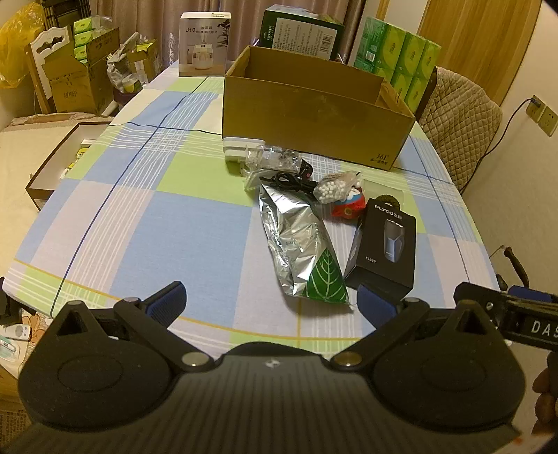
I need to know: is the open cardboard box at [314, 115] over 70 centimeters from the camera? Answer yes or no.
no
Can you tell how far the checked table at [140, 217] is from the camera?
32.1 centimeters
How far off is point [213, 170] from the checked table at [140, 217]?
13.9 centimeters
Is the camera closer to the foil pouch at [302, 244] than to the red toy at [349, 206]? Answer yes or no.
yes
